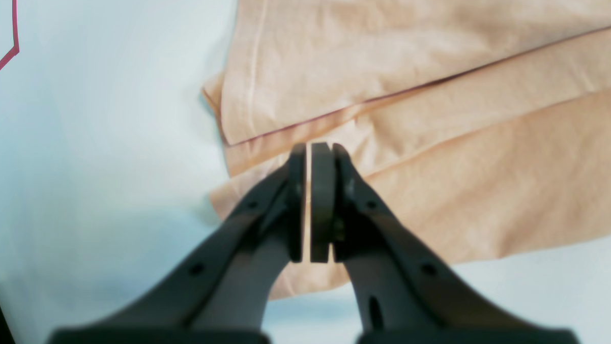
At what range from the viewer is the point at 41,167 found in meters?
0.301

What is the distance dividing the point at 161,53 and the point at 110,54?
58 mm

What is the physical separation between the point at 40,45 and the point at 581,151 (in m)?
0.424

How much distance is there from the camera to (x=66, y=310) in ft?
1.069

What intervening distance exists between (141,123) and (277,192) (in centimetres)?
19.2

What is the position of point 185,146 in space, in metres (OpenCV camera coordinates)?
(-0.092, -0.020, 0.217)

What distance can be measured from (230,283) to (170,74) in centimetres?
19.6

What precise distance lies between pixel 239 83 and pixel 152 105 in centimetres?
9.0

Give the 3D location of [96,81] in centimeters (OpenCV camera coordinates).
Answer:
(-18.0, -7.8, 24.5)

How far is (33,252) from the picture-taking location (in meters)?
0.336

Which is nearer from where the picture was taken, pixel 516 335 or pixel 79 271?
pixel 516 335

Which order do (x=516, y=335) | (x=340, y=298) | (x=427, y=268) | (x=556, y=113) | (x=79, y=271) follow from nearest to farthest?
(x=516, y=335) < (x=427, y=268) < (x=556, y=113) < (x=340, y=298) < (x=79, y=271)

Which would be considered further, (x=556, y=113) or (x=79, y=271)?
(x=79, y=271)

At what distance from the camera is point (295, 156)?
0.103m

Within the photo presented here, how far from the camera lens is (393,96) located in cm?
15.3

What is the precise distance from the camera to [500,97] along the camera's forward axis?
0.134 metres

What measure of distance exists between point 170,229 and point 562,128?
0.894 feet

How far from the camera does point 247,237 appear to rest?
0.244 feet

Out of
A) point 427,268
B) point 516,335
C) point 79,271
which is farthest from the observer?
point 79,271

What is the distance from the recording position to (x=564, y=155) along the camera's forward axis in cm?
12.8

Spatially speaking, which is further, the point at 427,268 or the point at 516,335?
the point at 427,268

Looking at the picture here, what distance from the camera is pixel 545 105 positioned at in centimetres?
12.8

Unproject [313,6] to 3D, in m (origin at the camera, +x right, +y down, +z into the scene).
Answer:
(0.005, -0.097, 0.163)
